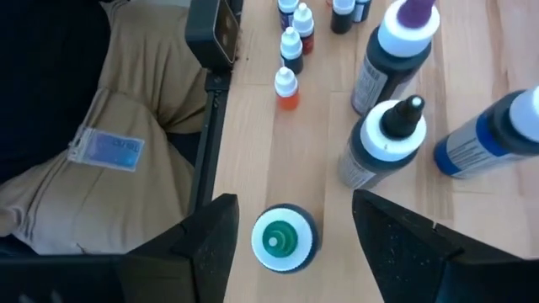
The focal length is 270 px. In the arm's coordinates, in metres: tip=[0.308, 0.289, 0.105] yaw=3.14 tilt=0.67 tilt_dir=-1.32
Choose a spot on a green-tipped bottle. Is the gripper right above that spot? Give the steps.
Green-tipped bottle: pixel (285, 238)
Spot straight below the gripper: (312, 215)
Gap right in the picture ~ -0.008 m
Gap up in the picture ~ -0.016 m
Picture right, in the arm's axes = (cos(yaw), sin(yaw)) = (cos(3.14), sin(3.14)) = (-1.000, 0.002)
Picture up, in the arm's axes = (-sin(yaw), cos(yaw)) = (-0.002, -1.000)
Move = gap right * picture right + gap up * picture up = -0.008 * (-1.000, 0.002) + (-0.016) * (-0.002, -1.000) = (0.008, 0.016) m
Goal = tip + move = (0.308, 0.289) + (0.008, 0.016) = (0.316, 0.305) m
Distance to move = sqrt(0.008**2 + 0.016**2) = 0.018 m
Lined up (within 0.02 m)? 0.018 < 0.02, so yes
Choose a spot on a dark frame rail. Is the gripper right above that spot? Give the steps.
Dark frame rail: pixel (210, 100)
Spot straight below the gripper: (312, 215)
Gap right in the picture ~ -0.087 m
Gap up in the picture ~ 0.103 m
Picture right, in the arm's axes = (cos(yaw), sin(yaw)) = (cos(3.14), sin(3.14)) = (-1.000, 0.002)
Picture up, in the arm's axes = (-sin(yaw), cos(yaw)) = (-0.002, -1.000)
Move = gap right * picture right + gap up * picture up = -0.087 * (-1.000, 0.002) + 0.103 * (-0.002, -1.000) = (0.087, -0.103) m
Goal = tip + move = (0.308, 0.289) + (0.087, -0.103) = (0.395, 0.186) m
Distance to move = sqrt(0.087**2 + (-0.103)**2) = 0.135 m
Lined up (within 0.02 m)? 0.135 >= 0.02, so no
